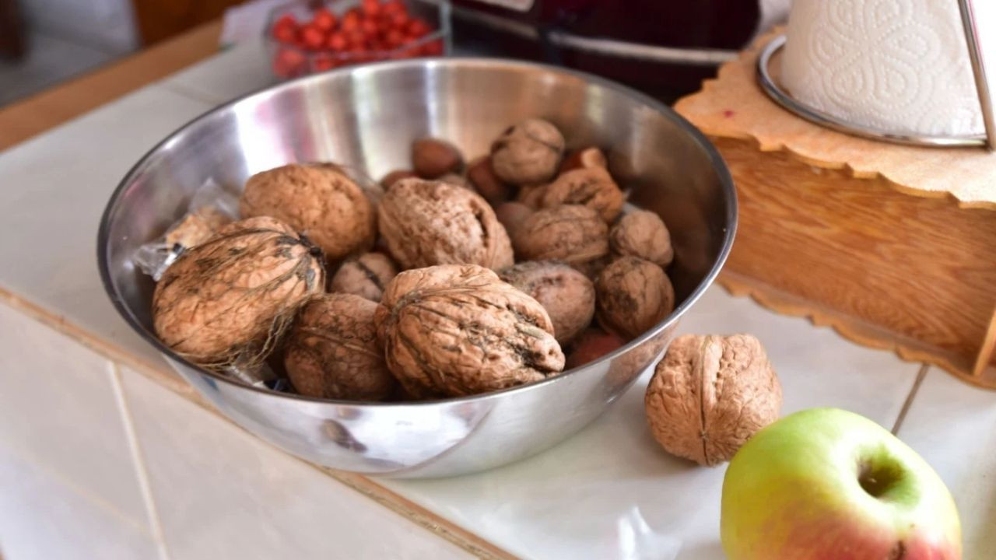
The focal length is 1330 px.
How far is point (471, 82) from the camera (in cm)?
51.5
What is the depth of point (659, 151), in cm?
47.0
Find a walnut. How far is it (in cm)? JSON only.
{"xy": [463, 332], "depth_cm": 36.4}
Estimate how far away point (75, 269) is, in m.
0.488
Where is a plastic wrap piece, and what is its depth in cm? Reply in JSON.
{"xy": [188, 229], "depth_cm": 45.3}
